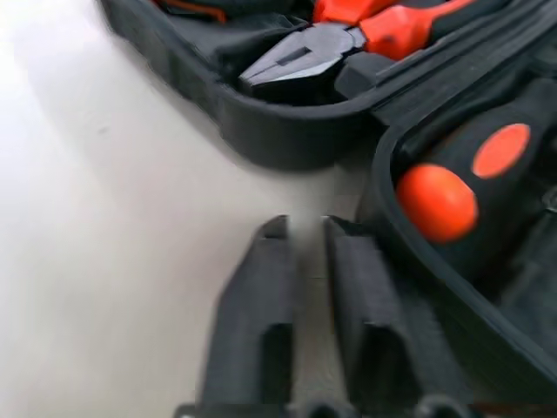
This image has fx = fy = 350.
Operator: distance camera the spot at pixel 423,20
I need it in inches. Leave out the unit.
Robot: 4.6
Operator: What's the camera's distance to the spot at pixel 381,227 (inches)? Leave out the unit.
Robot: 3.1
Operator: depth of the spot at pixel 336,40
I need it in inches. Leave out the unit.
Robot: 4.5
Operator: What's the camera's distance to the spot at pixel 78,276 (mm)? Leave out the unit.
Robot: 92
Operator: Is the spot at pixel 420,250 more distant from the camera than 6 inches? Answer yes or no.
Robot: No.
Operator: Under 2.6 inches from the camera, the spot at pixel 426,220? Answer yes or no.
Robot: No.
